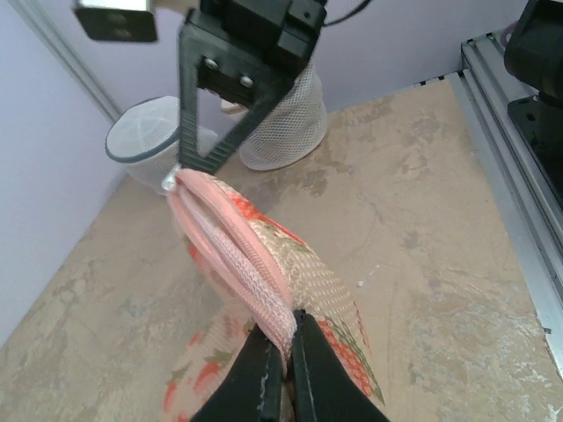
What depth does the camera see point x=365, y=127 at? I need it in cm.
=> 54.3
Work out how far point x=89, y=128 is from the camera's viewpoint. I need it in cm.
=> 73.7
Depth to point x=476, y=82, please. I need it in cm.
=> 52.7
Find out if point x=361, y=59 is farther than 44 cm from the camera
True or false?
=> True
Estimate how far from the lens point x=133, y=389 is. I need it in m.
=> 0.373
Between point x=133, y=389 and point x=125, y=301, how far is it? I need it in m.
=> 0.142
